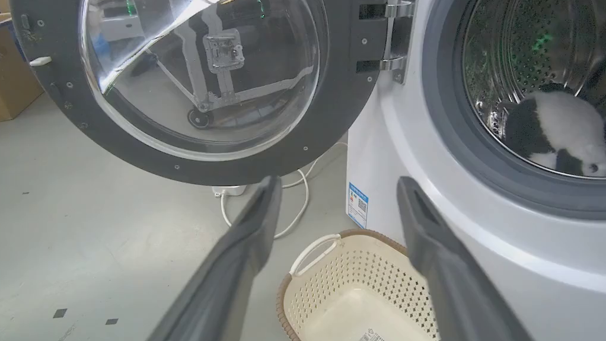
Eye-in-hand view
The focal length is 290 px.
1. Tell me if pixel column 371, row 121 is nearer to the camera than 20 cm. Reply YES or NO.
NO
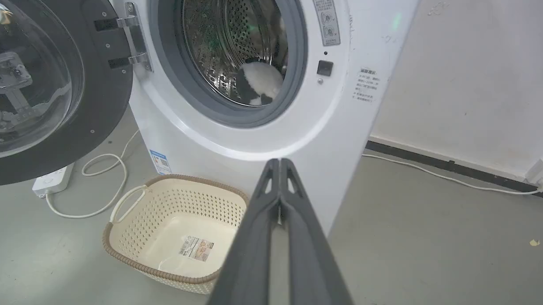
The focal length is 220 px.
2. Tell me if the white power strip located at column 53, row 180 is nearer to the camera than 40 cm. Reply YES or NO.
NO
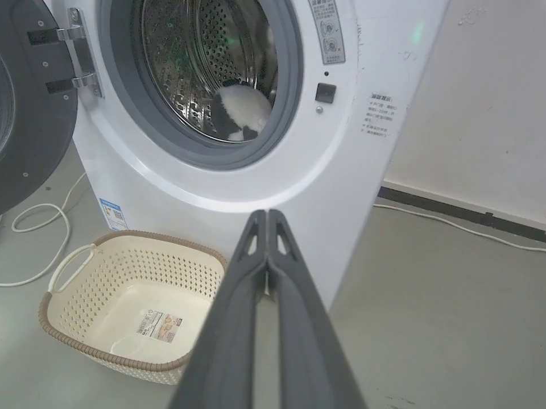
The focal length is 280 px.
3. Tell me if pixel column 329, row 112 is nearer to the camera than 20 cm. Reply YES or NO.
NO
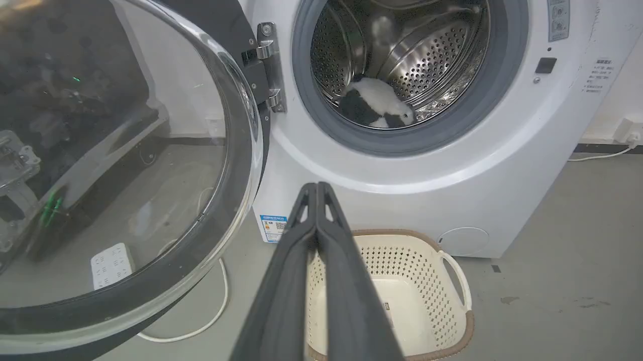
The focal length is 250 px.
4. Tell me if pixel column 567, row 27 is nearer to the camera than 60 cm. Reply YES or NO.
YES
